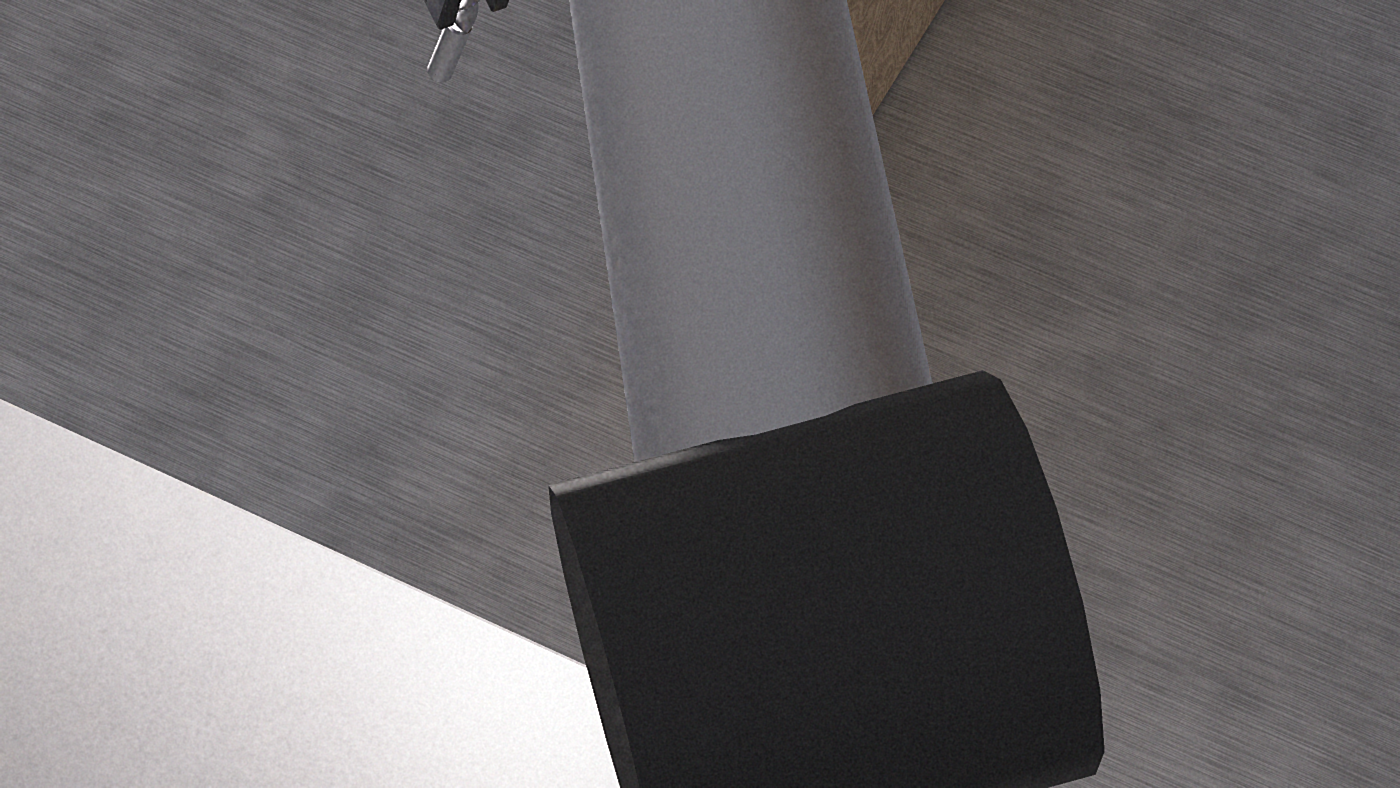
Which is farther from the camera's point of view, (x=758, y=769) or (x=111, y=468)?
(x=111, y=468)

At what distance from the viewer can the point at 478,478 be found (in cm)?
269.5

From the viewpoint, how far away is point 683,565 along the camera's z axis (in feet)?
2.63

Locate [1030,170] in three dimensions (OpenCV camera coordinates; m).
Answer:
(0.219, -0.148, 2.797)

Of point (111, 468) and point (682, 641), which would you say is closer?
point (682, 641)

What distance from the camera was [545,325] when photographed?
275.4cm

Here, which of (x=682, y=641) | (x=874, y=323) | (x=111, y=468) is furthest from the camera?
(x=111, y=468)

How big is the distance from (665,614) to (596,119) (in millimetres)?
185

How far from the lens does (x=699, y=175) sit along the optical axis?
89.9cm

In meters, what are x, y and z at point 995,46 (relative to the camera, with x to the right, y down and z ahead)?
(0.200, -0.235, 2.852)

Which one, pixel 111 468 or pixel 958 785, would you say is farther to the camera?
pixel 111 468

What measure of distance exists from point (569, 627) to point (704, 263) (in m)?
1.76

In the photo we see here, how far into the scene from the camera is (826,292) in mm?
869

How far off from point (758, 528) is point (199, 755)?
79.7cm

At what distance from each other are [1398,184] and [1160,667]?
39.6cm

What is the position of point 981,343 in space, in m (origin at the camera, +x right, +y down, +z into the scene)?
(0.182, -0.033, 2.727)

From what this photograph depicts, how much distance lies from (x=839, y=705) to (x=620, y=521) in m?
0.06

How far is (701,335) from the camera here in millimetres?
865

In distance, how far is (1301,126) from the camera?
280.3 centimetres

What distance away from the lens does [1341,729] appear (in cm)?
256.5

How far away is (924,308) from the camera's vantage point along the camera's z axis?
9.002ft

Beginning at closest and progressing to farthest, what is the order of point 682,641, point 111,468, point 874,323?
point 682,641 → point 874,323 → point 111,468

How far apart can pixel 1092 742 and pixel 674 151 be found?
17.1 centimetres
